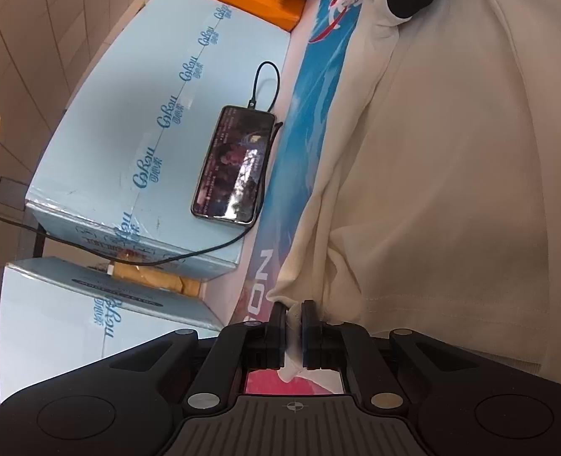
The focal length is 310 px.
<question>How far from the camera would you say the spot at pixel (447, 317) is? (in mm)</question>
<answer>About 97 millimetres</answer>
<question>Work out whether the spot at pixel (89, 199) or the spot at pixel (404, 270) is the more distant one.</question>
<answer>The spot at pixel (89, 199)</answer>
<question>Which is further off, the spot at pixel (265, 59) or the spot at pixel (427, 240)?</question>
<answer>The spot at pixel (265, 59)</answer>
